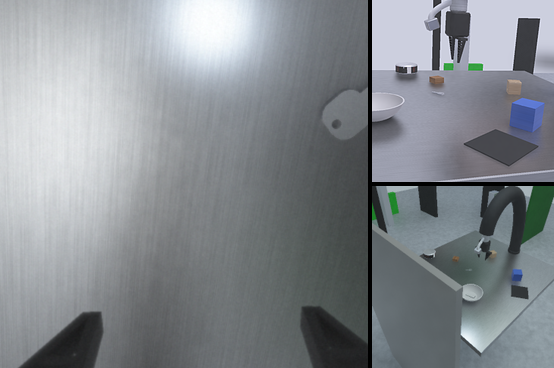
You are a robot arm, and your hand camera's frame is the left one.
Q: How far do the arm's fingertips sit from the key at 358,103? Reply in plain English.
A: Measured from the fingertips, the key at 358,103 is 5.0 inches away.
